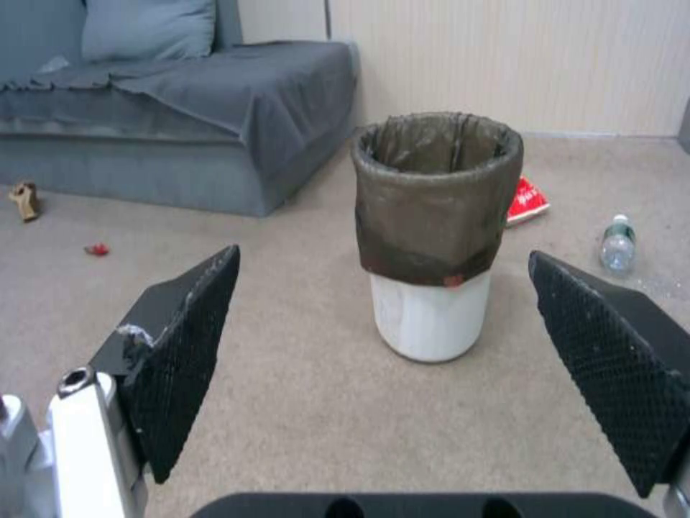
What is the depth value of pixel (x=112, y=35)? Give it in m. ~1.446 metres
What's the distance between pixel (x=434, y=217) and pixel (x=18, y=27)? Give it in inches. ~74.6 inches
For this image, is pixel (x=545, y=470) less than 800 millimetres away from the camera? Yep
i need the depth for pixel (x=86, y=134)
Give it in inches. ~44.2 inches
